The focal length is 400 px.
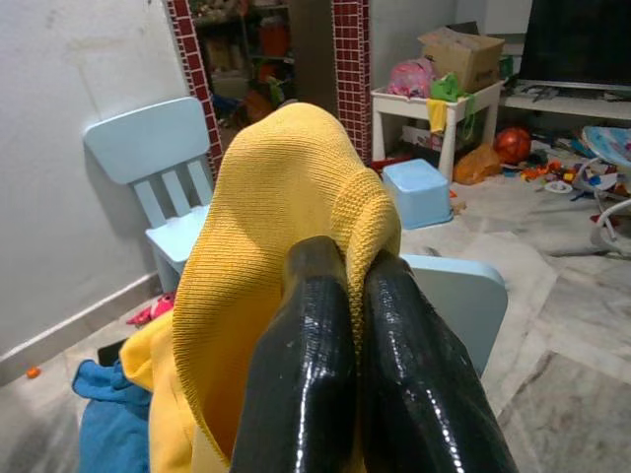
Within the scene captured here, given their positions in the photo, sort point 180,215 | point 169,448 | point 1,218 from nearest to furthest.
point 169,448 → point 1,218 → point 180,215

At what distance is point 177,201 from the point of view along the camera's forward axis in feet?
3.98

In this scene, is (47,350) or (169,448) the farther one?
(47,350)

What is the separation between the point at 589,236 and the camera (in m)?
1.37

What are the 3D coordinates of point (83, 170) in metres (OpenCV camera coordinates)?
(-0.629, -0.175, 1.064)

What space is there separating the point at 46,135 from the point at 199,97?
429 millimetres

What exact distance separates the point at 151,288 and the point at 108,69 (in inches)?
26.04

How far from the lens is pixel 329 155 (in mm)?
100

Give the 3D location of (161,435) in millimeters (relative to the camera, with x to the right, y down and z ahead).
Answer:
(-97, 122, 244)

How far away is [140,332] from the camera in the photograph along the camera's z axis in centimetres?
32.5

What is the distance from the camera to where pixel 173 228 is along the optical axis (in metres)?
1.18

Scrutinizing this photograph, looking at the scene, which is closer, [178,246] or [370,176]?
[370,176]

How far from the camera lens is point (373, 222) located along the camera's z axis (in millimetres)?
80

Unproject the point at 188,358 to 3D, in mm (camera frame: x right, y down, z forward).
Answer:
(-33, 31, 102)

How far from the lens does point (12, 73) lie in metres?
0.91

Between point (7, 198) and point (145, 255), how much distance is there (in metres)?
0.39

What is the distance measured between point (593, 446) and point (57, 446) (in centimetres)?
117.0

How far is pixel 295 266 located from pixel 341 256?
0.51 inches

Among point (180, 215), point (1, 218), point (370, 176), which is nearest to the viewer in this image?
point (370, 176)

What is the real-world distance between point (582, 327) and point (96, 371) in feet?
3.76

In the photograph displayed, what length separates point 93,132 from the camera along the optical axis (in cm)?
102.3

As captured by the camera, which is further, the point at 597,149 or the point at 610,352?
the point at 597,149

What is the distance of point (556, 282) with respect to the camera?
1.20 meters
